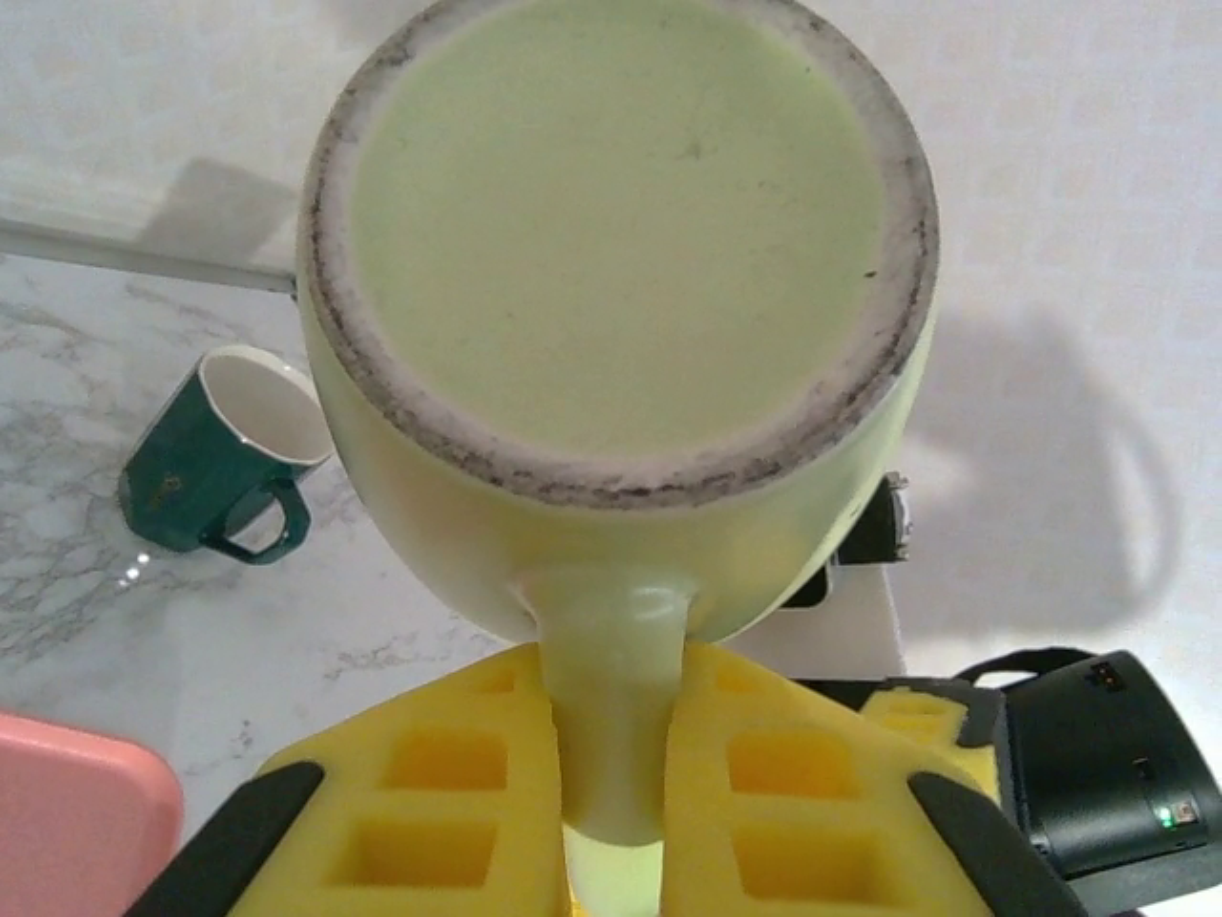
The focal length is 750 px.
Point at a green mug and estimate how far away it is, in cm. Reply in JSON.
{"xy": [239, 434], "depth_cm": 37.9}
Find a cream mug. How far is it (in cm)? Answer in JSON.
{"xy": [617, 258], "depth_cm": 6.3}
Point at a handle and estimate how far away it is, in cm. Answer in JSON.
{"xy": [281, 488], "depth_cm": 40.1}
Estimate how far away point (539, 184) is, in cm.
6.5
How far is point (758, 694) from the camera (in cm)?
7.7
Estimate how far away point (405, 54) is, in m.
0.068
